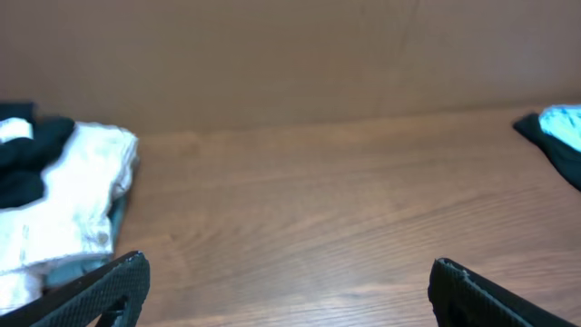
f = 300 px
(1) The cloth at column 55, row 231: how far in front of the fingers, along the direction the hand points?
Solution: Approx. 19.3 centimetres.
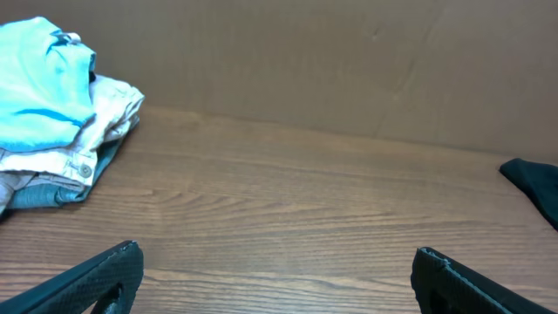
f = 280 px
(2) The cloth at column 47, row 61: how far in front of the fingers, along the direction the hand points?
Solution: Approx. 27.0 centimetres.
